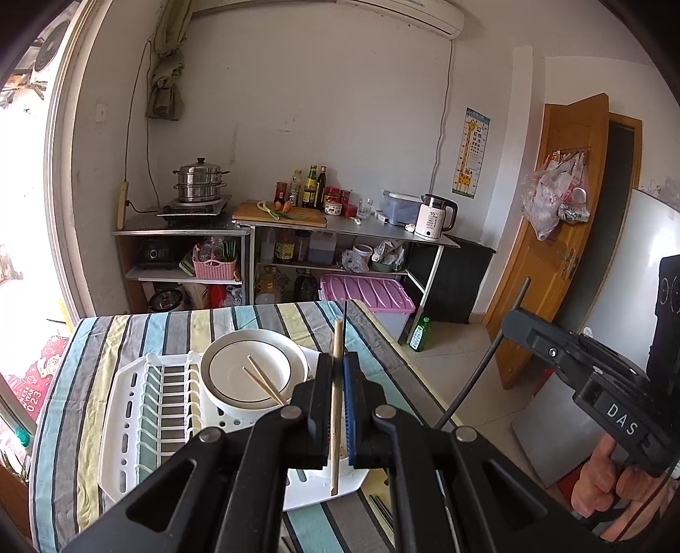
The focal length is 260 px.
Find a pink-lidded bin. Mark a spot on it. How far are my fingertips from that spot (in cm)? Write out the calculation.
Where the fingertips would meet: at (335, 360), depth ≈ 13.1 cm
Pink-lidded bin: at (386, 298), depth ≈ 150.2 cm
Forward = object depth − fingertip depth = 150.2 − 13.1 = 137.1 cm
Right of the fingertips ≈ 29.1 cm
Down from the fingertips ≈ 0.0 cm
Total distance = √(forward² + right² + down²) = √(137.1² + 29.1² + 0.0²) = 140.2 cm
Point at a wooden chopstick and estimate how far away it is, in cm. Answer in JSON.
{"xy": [267, 386], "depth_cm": 25.6}
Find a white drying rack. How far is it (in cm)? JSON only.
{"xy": [159, 404], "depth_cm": 30.7}
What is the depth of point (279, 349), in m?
0.38
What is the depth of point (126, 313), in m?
1.10
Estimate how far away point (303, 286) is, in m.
1.66
